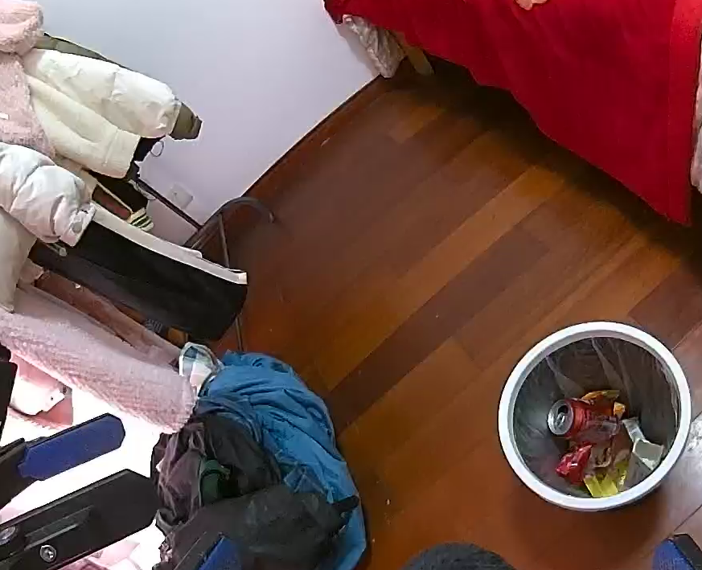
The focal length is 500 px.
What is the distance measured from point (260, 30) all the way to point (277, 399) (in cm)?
130.2

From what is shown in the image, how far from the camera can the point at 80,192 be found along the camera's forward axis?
0.644 m

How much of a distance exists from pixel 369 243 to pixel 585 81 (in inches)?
29.13

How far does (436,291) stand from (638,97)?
0.633 m

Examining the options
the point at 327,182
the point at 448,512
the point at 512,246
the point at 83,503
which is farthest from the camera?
the point at 327,182

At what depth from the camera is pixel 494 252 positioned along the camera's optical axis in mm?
1114

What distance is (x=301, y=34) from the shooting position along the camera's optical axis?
1.643 meters

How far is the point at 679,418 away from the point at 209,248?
5.359ft

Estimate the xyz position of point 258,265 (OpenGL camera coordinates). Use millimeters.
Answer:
(-313, 72, -1670)

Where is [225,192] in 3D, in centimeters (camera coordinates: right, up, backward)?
(-49.5, 37.4, -189.6)

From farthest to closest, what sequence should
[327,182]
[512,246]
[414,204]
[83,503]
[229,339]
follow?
1. [327,182]
2. [229,339]
3. [414,204]
4. [512,246]
5. [83,503]

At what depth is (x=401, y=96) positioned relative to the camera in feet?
5.776

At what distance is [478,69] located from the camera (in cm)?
116.7

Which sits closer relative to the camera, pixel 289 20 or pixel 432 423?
pixel 432 423

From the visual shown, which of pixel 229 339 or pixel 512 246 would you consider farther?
pixel 229 339

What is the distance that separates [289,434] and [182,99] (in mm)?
1280

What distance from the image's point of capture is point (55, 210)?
0.603m

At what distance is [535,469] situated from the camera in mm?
588

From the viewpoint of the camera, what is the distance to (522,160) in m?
1.233

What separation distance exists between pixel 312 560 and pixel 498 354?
53.9 centimetres

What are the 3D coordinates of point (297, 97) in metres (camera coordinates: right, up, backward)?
(-0.220, 0.713, -1.790)

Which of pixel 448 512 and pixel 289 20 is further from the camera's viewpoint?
pixel 289 20

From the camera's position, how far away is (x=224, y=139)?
5.823ft
